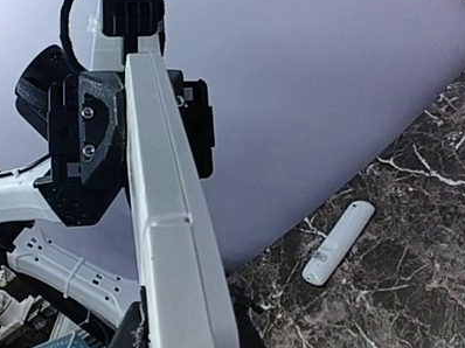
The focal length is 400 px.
Q: How far is the remote near (171, 255) laterally from where the fingertips are?
A: Left: 0.4 centimetres
Q: How far is the remote near (171, 255) from me, looking through this camera?
[A] 12.2 centimetres
[B] 8.2 centimetres
A: [B]
Q: In the camera on the hand, the remote near (171, 255) is how much up or down from the gripper center line?
[A] up: 2.5 centimetres
[B] down: 2.5 centimetres
A: [A]
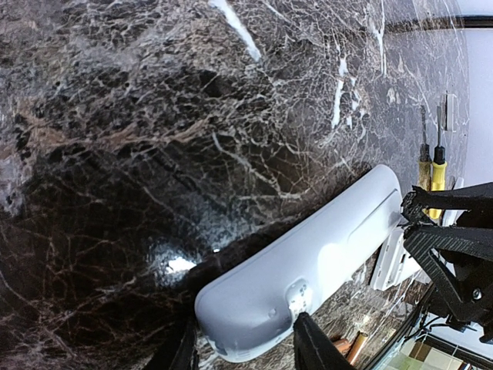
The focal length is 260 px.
Q: How far is the remote near (307, 262) laterally from where the fingertips are?
[A] right: 2.4 centimetres
[B] left: 2.4 centimetres
A: [A]
Q: How far is the remote near (307, 262) from me, looking through this camera?
[A] 15.7 centimetres
[B] 9.9 centimetres
[C] 6.2 centimetres
A: [B]
Q: In the camera on the hand, the remote near (307, 262) is how much up or down from the gripper center line?
A: Up: 1.9 centimetres
